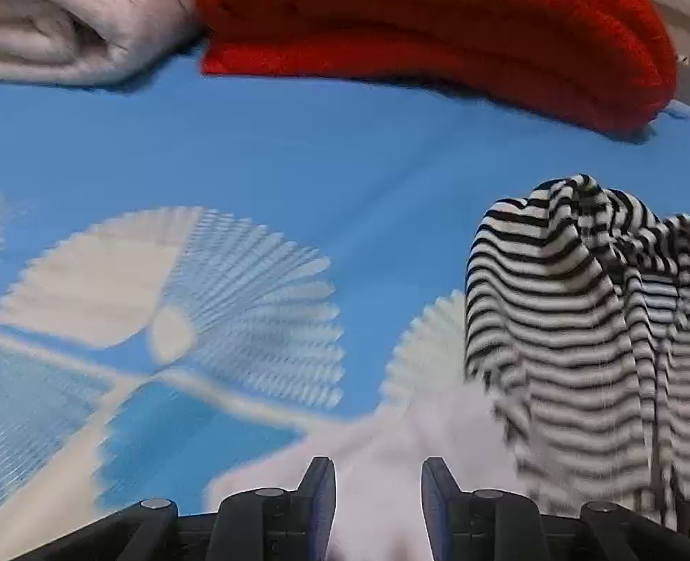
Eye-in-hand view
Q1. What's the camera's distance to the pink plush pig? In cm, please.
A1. I don't see any pink plush pig in this image.

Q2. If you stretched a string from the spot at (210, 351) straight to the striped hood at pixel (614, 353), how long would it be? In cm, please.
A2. Best guess: 25.7 centimetres.

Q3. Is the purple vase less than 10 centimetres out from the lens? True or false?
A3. There isn't a purple vase in this view.

